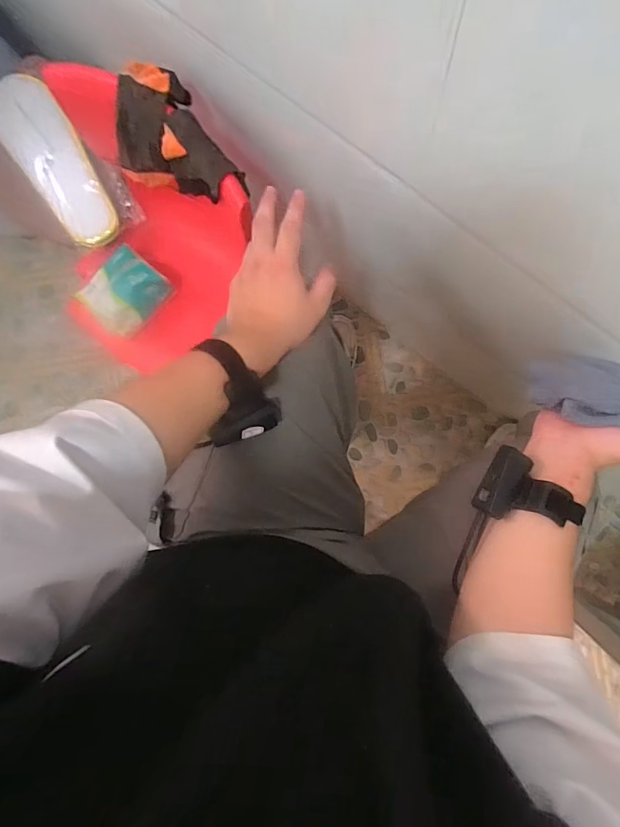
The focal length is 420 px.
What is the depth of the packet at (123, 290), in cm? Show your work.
Opposite edges: (150, 264), (97, 323)
Actual span ≈ 12.4 cm
Span in the image = √((150 - 97)² + (323 - 264)²) = 79 px
Distance = focal length × actual span / span in the image = 420 × 12.4 / 79 = 65.9 cm
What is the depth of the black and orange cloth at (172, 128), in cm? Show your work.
Opposite edges: (125, 68), (217, 203)
Actual span ≈ 19.4 cm
Span in the image = √((217 - 125)² + (203 - 68)²) = 163 px
Distance = focal length × actual span / span in the image = 420 × 19.4 / 163 = 50.0 cm
